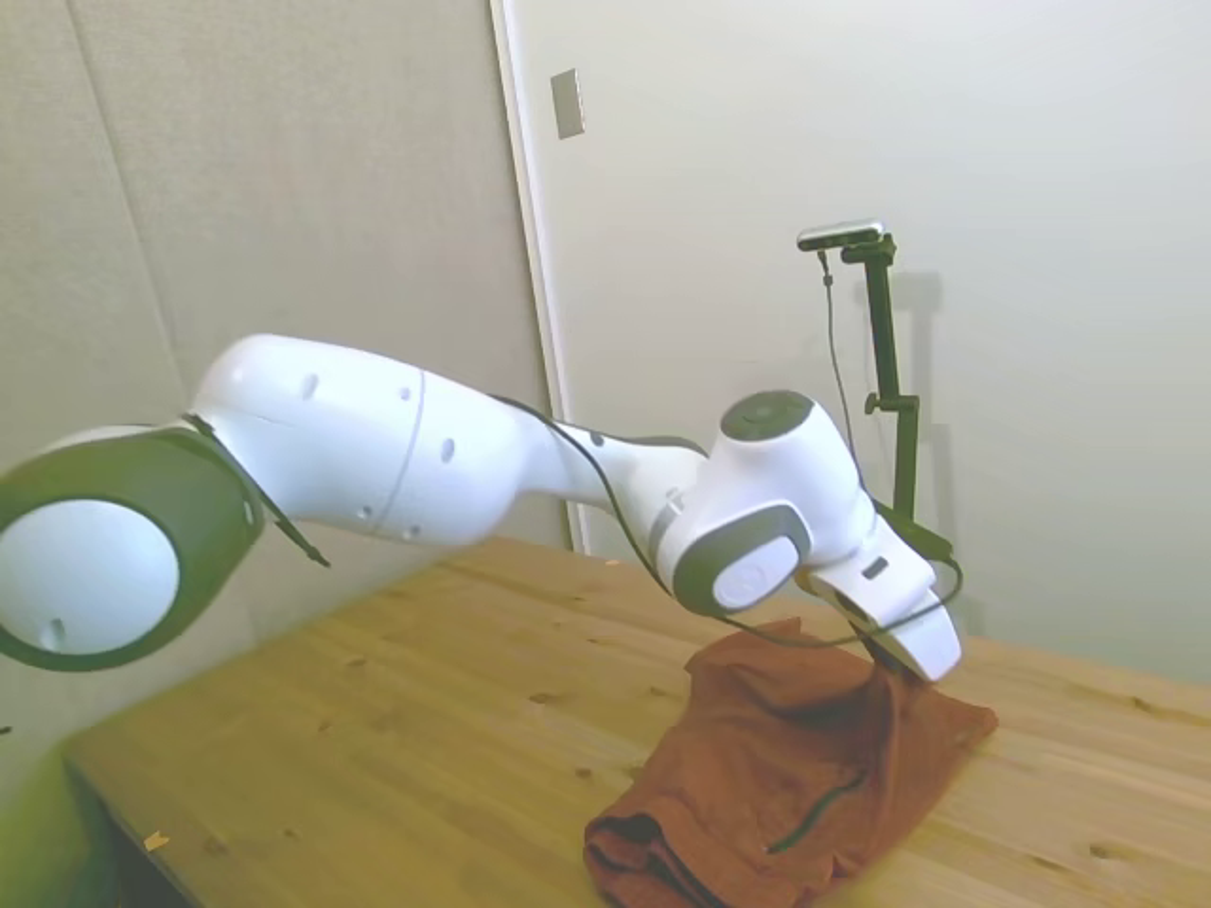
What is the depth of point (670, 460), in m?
0.615
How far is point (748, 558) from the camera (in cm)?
53.6
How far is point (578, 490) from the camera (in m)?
0.613
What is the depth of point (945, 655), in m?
0.586
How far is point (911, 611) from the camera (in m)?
0.573
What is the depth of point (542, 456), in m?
0.577
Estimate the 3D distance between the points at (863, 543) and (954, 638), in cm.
10.1
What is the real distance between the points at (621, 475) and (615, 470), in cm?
0.7
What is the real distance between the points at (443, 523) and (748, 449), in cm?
21.8
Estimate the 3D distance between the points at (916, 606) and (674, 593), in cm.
18.8
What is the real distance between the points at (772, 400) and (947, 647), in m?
0.240
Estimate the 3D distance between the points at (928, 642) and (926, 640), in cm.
0.3
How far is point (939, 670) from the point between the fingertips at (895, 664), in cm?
15.0
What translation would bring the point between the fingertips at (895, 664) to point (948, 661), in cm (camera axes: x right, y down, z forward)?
-1.4, -4.3, -14.3
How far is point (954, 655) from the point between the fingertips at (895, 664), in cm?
15.0
